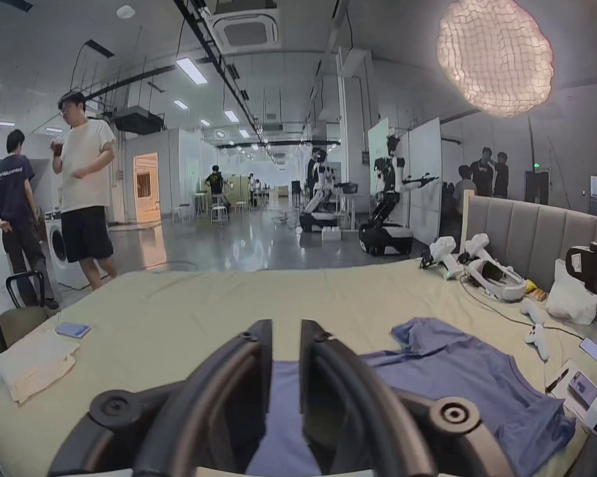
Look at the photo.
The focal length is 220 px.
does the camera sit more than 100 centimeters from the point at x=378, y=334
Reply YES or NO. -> NO
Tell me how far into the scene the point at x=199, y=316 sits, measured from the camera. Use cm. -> 64 centimeters
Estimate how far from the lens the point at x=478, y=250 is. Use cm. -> 88 centimeters
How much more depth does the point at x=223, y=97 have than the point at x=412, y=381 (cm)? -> 536 centimeters
